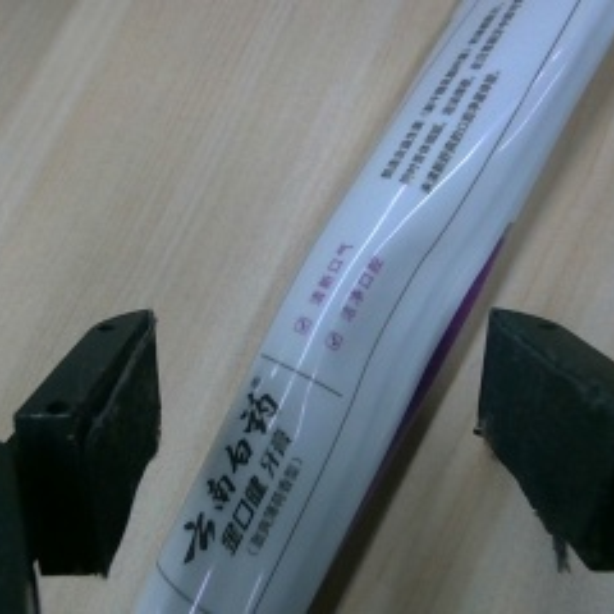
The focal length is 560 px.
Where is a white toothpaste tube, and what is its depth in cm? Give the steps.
Location: (397, 262)
Edge pixels: (306, 263), (443, 337)
Span in the image = √((443 − 306)² + (337 − 263)²) = 156 px
Real span ≈ 3.2 cm
Depth = focal length × real span / span in the image = 560 × 3.2 / 156 = 11.5 cm
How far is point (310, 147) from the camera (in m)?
0.148
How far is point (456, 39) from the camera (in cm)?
12.8
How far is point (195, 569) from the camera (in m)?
0.098
